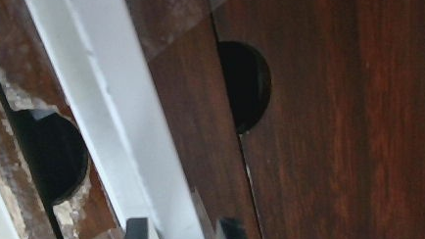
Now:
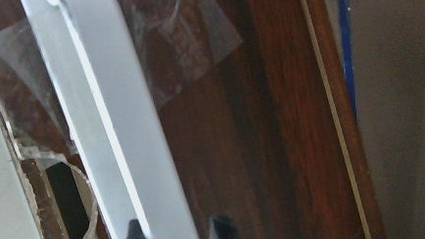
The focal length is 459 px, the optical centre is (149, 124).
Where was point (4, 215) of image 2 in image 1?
out of view
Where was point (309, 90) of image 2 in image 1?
[409, 53]
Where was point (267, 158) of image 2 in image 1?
[343, 145]
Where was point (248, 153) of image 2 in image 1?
[320, 140]
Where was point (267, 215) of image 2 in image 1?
[333, 217]
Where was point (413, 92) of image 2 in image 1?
out of view
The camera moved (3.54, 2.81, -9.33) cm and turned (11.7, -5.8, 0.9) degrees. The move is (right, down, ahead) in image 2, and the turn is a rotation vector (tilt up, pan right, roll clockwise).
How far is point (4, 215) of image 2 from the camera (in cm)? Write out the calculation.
Same point in image 1: out of view, so can't triangulate
Depth ≈ 27.3 cm
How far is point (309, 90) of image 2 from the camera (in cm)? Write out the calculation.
Same point in image 1: (409, 53)
Lens distortion: small
Corrected for the turn = (409, 53) rotated by (-11.7, 5.8, -0.9) degrees = (470, 141)
Parallax in x = 470 − 309 = 161 px
Pixels from centre = 470 − 149 = 321 px
Depth = (focal length × move right − pixels from centre × move ahead) / parallax = (459 × 3.54 − 321 × (-9.33)) / 161 = (1624.86 − (-2994.93)) / 161 = 4619.79 / 161 = 28.7 cm
